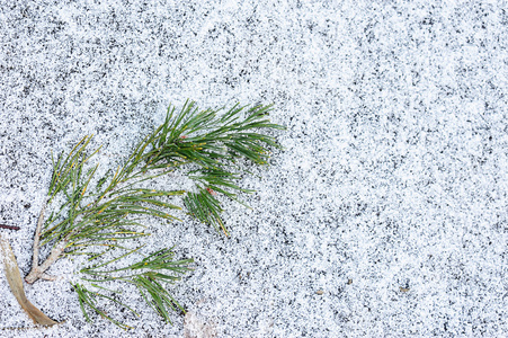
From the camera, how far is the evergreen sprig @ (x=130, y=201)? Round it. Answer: 16 inches
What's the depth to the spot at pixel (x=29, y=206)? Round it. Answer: 17 inches
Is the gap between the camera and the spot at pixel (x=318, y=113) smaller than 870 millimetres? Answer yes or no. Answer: yes
